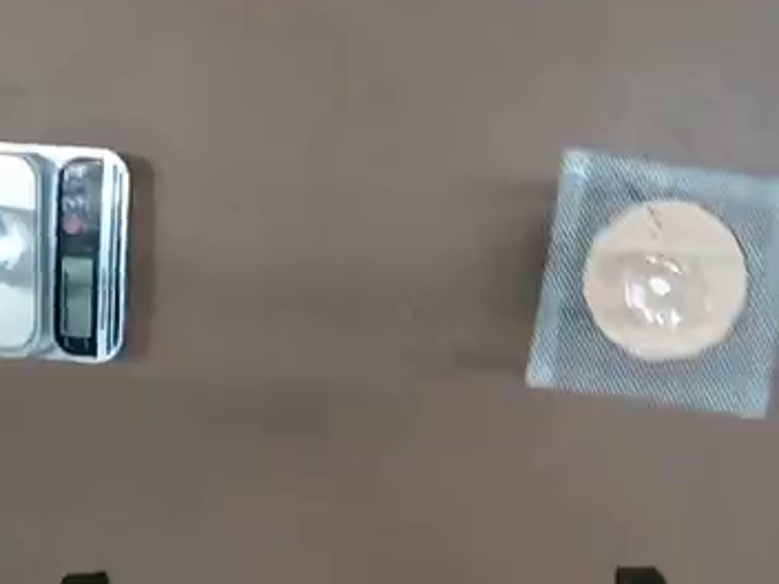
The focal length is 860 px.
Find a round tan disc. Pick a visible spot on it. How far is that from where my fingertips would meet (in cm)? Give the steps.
Where the fingertips would meet: at (371, 576), depth ≈ 15.6 cm
Round tan disc: at (665, 273), depth ≈ 44.3 cm
Forward = object depth − fingertip depth = 44.3 − 15.6 = 28.7 cm
Right of the fingertips ≈ 13.6 cm
Down from the fingertips ≈ -5.6 cm
Total distance = √(forward² + right² + down²) = √(28.7² + 13.6² + (-5.6)²) = 32.2 cm
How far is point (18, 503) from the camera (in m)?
0.634
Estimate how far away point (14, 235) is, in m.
0.581
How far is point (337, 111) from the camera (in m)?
0.586
